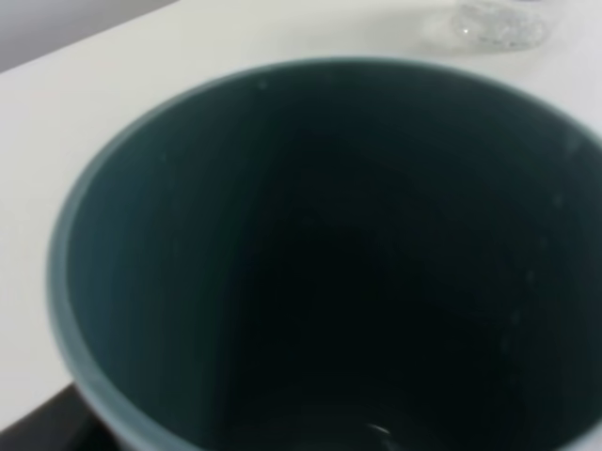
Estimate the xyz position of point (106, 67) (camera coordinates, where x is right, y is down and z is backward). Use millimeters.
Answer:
(-97, -78, -290)

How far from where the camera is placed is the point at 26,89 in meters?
0.272

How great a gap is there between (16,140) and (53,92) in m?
0.044

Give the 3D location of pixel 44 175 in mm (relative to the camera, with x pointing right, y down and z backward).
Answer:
(-96, -18, -217)

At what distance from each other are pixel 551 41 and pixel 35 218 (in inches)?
10.58

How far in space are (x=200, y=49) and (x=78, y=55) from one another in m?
0.063

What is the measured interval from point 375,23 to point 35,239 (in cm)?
22.5

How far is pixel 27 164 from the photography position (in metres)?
0.222

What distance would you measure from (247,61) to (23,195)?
136 millimetres

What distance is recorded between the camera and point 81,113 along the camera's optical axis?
0.255 meters

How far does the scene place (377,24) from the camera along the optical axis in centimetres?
32.8

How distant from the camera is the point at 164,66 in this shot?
0.951 feet

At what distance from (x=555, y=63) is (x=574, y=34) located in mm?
41

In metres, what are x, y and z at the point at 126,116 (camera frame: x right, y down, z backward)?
(-0.076, -0.046, -0.253)

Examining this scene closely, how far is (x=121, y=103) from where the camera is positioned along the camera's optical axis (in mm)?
262

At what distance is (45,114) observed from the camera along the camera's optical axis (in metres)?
0.253

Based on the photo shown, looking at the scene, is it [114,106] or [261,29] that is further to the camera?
[261,29]

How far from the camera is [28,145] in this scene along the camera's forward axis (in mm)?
233

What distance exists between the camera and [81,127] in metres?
0.245
